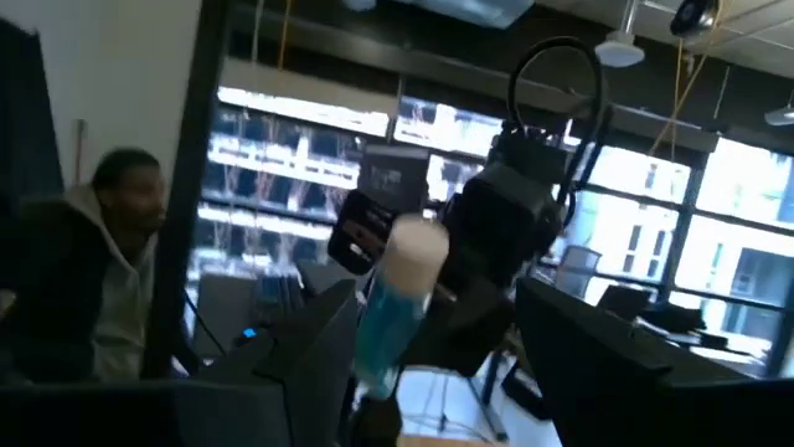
how much to nudge the hand left or right for the white cap at pixel (417, 246)
(in mm) Leave out the unit. Positive means left.
=> 6
Given the gripper's current pointing direction, how far ahead of the fingertips is the white cap at pixel (417, 246) (mm)? Leave out the unit.
=> 34
